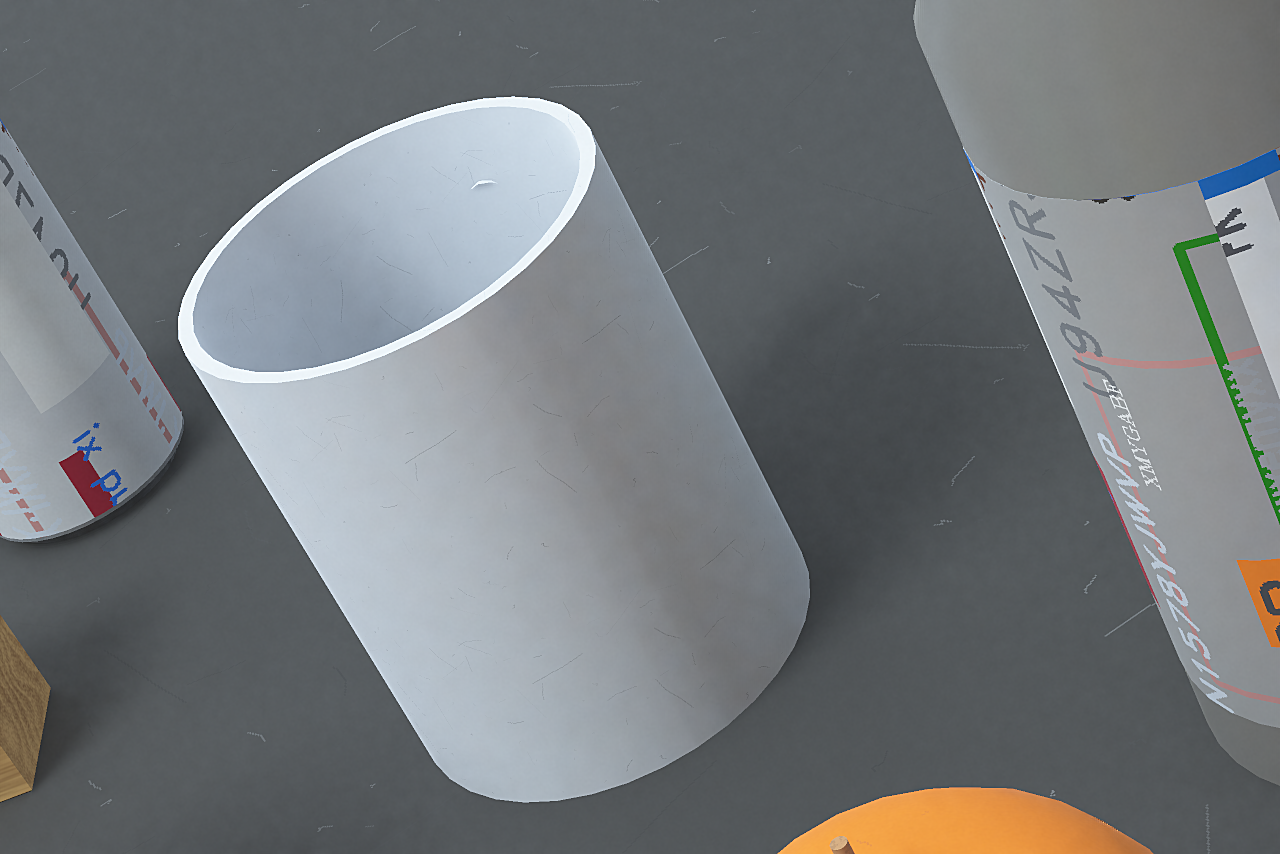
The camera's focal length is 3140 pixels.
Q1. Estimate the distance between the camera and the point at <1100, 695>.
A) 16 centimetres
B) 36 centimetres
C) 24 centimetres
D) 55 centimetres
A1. D

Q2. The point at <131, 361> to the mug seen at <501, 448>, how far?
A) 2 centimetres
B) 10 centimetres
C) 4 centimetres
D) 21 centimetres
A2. D

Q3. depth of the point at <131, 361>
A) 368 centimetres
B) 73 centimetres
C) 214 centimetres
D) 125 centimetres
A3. B

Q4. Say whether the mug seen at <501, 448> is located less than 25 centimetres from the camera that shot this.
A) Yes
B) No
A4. B

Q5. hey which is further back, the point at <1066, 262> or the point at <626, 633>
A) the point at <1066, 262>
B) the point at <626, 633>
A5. B

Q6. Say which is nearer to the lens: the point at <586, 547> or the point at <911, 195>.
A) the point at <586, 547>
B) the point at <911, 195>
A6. A

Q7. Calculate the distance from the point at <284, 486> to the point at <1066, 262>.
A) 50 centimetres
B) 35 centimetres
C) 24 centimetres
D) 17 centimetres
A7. D

